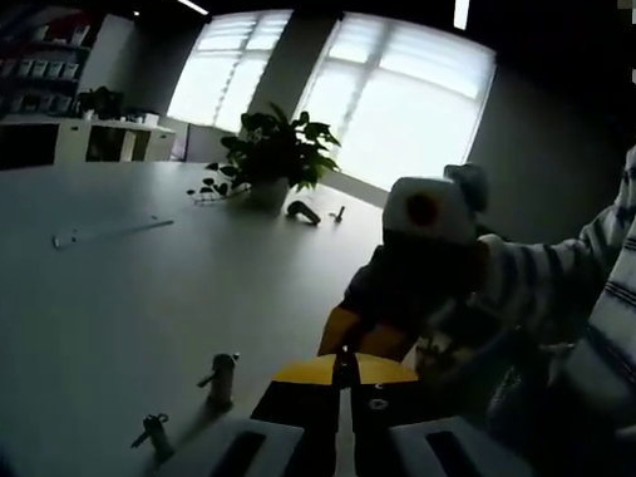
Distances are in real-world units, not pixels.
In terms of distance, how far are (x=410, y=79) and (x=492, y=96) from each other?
0.834m

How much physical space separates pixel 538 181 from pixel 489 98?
0.926 meters

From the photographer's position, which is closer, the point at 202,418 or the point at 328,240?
the point at 202,418

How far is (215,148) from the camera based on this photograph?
167.4 centimetres

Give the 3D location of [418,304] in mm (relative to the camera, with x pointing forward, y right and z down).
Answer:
(167, 67, 45)

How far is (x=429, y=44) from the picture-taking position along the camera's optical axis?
2.036 metres

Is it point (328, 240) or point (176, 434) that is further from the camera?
point (328, 240)

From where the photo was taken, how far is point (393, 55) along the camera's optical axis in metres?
2.198

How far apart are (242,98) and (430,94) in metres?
2.220

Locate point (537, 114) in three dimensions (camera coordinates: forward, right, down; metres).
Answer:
(1.708, 2.088, -1.220)

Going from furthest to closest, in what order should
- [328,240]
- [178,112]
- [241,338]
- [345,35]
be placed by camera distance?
1. [178,112]
2. [345,35]
3. [328,240]
4. [241,338]

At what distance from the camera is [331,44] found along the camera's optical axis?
2.379 m

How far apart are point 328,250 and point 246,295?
0.360 meters

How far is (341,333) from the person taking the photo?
156 millimetres

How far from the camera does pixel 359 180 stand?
2.525 meters

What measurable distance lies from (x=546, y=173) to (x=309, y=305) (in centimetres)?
265.6

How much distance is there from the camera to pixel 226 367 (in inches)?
7.59

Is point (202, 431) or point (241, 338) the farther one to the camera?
point (241, 338)

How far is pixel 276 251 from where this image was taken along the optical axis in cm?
61.2

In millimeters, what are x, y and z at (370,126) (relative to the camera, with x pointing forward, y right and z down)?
(2417, 502, -1105)

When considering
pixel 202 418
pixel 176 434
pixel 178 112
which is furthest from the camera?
pixel 178 112

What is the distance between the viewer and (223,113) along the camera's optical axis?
306.6 cm

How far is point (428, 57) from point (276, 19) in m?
2.028
